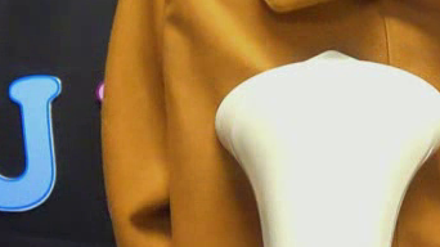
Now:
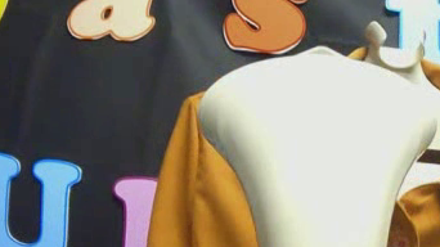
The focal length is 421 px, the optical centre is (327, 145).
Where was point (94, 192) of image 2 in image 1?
[76, 103]
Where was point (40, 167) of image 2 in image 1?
[16, 88]
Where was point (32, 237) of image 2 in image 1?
[19, 168]
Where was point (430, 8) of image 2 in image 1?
out of view
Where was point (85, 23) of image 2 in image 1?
out of view
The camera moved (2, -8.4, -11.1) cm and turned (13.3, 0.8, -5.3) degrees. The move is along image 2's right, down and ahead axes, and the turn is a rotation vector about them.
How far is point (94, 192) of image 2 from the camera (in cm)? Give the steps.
Match in image 1: (76, 103)
Lens distortion: too large to triangulate
Depth by eye ≈ 83.5 cm
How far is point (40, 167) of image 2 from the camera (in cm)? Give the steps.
Match in image 1: (16, 88)
Lens distortion: too large to triangulate
Depth by eye ≈ 81.3 cm
